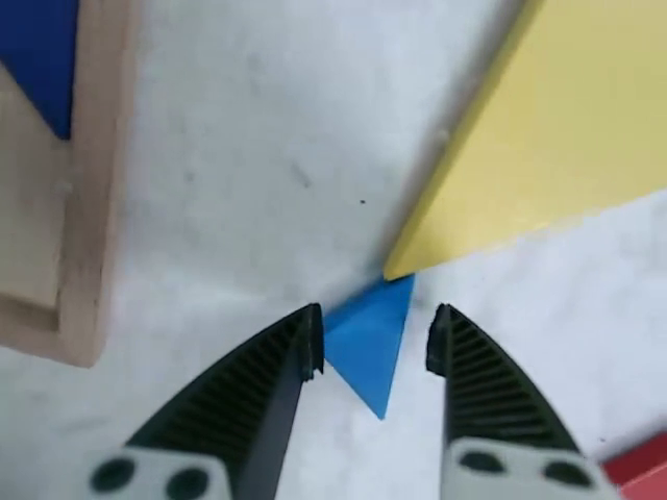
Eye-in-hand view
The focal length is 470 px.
1. How far apart are the small light blue triangle near (367,340) and the large yellow triangle near (542,136) in real space, point to point?
Around 62 mm.
2. Which sits in front relative to the camera, the small light blue triangle near (367,340) or the spot at (509,464)?
The spot at (509,464).
3. Please determine how far apart the spot at (274,357) and the spot at (395,195) are.
Around 46 mm.
4. Report the point-to-point distance between the spot at (66,327) and the spot at (433,24).
Around 115 mm.
5. Give me the depth of the large yellow triangle near (542,136).
Around 96 mm.
6. Give me the range from the camera to the spot at (274,357).
Around 103 mm.
7. Is the gap between the camera and the spot at (395,195) smaller than 70 mm? Reply YES or NO.
NO.
8. So how far is the spot at (509,464) from the spot at (10,206)?
Around 122 mm.
